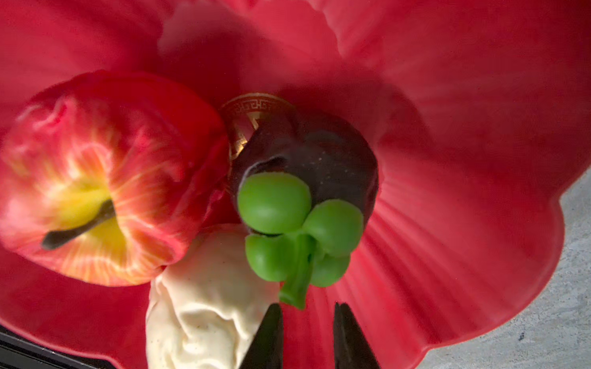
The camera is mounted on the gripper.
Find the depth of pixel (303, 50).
Looks like 11.6 cm.

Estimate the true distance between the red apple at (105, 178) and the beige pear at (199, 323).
The distance is about 6.4 cm.

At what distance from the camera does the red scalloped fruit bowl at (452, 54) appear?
Maybe 9.6 cm.

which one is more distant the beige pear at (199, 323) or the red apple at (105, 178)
The farther one is the beige pear.

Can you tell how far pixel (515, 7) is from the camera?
The depth is 7.5 cm.

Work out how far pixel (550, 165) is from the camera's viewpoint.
Roughly 9.0 cm.

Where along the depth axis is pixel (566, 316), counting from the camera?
About 19.5 cm.

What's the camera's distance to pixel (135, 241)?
8.5 cm.

